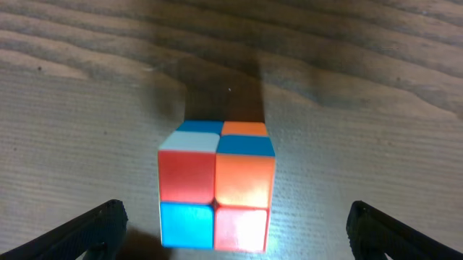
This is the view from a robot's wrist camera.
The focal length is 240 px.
- what's the forward distance to the cube at (215, 154) from the fingertips along the tool axis
Use a full sentence.
- Moving straight along its axis, the tool tip reaches the level of the cube at (215, 154) after 0.010 metres.
- Before approaching the cube at (215, 154), how far must I move horizontally and vertically to be lined up? Use a full sentence.
- To line the gripper up with the cube at (215, 154), it should move 0.006 metres to the left and 0.022 metres up.
